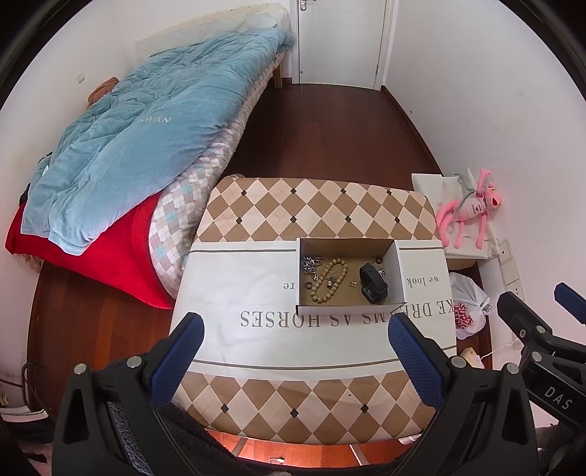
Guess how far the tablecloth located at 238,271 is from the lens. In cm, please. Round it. ~43 cm
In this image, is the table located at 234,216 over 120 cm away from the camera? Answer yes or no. no
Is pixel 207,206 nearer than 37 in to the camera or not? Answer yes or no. yes
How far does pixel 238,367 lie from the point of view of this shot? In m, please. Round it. ~0.35 m
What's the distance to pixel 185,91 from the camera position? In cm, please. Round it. ~52 cm
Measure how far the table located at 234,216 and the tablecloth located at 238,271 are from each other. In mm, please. ~136 mm
